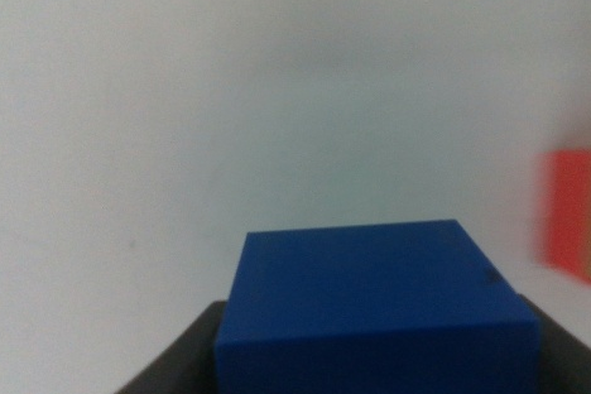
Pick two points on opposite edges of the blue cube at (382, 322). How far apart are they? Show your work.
Physical size ≈ 5.6 cm
Endpoints: (222, 322), (537, 322)
Size in the image = 537 - 222 = 315 px
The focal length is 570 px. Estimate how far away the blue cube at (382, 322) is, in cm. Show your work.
Distance = focal length * physical size / size in the image = 570 * 5.6 / 315 = 10.1 cm
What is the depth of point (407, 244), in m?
0.135
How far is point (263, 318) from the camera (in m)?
0.099
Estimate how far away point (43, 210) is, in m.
0.247
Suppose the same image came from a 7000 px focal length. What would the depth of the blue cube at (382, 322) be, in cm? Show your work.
Distance = focal length * physical size / size in the image = 7000 * 5.6 / 315 = 124.4 cm
